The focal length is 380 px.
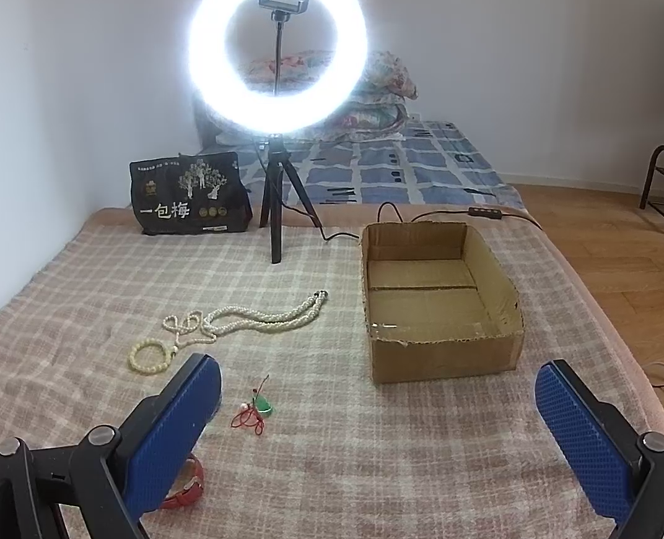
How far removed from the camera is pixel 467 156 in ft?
3.792

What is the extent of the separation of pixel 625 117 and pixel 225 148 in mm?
1989

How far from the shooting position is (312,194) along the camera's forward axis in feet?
2.922

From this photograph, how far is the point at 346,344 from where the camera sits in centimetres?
44.0

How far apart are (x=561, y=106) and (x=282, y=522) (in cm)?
200.5

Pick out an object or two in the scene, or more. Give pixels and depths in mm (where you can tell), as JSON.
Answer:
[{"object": "strap", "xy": [186, 489], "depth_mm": 273}, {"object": "empty cardboard box", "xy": [436, 304], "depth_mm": 489}, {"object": "necklace", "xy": [247, 317]}]

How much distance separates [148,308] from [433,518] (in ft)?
1.479

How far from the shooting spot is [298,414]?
1.184 feet

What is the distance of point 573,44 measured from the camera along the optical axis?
133.4cm

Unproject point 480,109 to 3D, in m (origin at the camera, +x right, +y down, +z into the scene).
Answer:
(0.702, -0.764, 1.610)

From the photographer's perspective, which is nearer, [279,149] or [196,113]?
[279,149]

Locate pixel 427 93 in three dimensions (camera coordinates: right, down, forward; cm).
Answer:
(43.1, -82.3, 160.3)

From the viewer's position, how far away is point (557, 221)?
4.645 feet

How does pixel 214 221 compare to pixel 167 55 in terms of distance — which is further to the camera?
pixel 167 55

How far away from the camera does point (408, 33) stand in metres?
1.457

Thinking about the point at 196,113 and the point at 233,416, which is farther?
the point at 196,113

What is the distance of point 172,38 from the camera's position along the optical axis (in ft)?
3.208

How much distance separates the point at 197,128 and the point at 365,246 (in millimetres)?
1040
